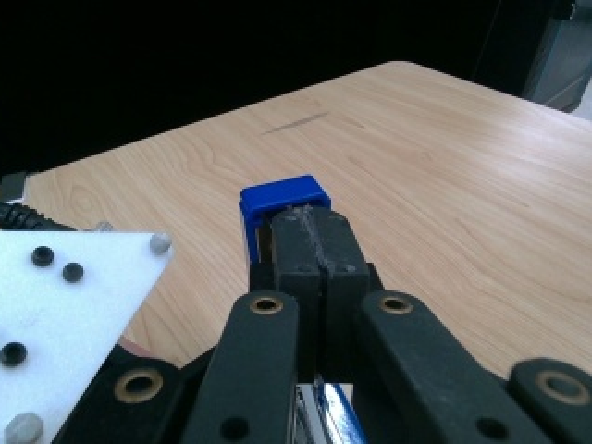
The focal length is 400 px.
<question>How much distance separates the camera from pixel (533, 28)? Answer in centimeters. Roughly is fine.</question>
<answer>118 centimeters</answer>
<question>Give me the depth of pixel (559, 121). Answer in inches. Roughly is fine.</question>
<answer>17 inches</answer>
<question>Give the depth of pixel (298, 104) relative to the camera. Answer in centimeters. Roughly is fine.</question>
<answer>48 centimeters</answer>
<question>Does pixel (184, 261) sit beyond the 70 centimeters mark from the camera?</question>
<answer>Nope</answer>
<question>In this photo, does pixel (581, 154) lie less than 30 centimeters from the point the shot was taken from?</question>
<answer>Nope</answer>
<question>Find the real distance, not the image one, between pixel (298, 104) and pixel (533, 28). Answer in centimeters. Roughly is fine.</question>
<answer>106 centimeters</answer>
